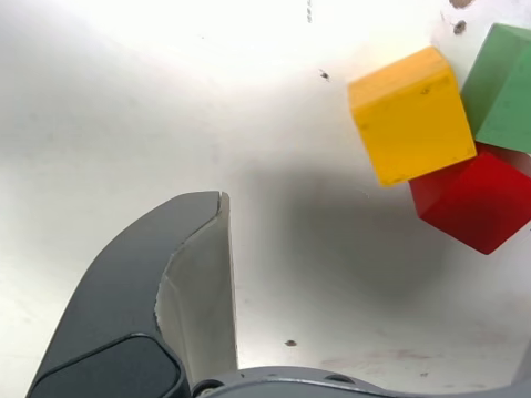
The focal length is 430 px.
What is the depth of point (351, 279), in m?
0.279
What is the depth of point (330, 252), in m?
0.270
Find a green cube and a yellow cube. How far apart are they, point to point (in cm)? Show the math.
Green cube: at (521, 94), depth ≈ 16.4 cm
Yellow cube: at (406, 105), depth ≈ 17.4 cm
Gap across the image ≈ 4.0 cm
Depth gap = 17.4 - 16.4 = 1.0 cm
Total distance = √(gap across the image² + depth gap²) = √(4.0² + 1.0²) = 4.1 cm
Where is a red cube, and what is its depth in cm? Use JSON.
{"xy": [479, 200], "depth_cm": 18.9}
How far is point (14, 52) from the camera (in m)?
0.235
